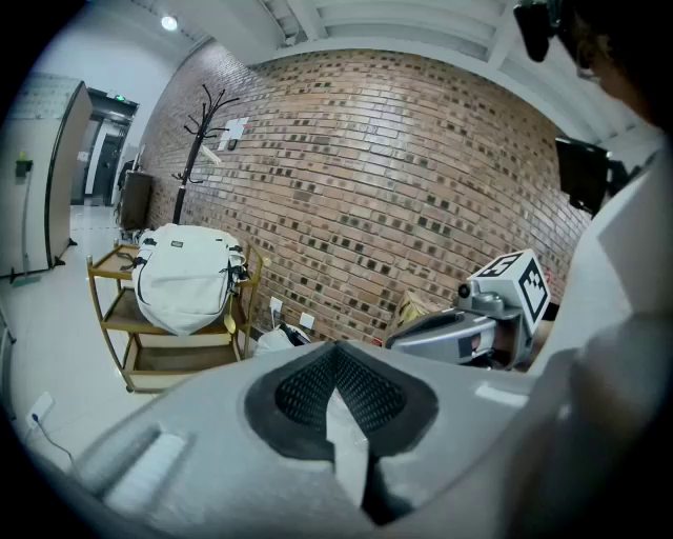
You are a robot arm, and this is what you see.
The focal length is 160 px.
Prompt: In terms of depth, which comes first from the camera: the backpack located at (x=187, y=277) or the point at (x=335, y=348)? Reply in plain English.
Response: The closer one is the point at (x=335, y=348).

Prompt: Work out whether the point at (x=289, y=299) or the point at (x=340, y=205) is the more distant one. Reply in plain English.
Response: It would be the point at (x=289, y=299).

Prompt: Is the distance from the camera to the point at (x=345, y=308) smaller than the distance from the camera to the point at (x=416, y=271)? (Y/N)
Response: N

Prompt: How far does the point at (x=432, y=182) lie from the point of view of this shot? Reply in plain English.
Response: About 686 mm.

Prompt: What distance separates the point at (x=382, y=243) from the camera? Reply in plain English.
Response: It's roughly 797 mm from the lens.

